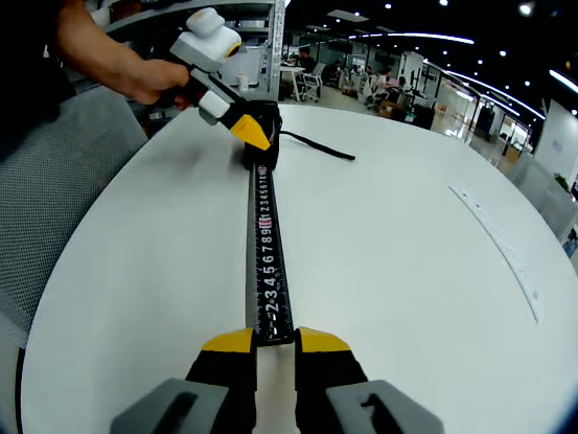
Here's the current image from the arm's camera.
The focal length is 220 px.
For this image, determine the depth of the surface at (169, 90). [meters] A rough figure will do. Depth: 0.22 m.
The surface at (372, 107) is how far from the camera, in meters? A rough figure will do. Roughly 4.35 m from the viewpoint.
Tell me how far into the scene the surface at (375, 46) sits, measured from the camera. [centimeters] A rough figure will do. The camera is 432 cm from the surface at (375, 46).
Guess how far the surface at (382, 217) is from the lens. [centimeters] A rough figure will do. About 24 cm from the camera.
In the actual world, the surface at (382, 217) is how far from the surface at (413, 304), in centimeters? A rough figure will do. About 11 cm.
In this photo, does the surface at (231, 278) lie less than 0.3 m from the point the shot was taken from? yes
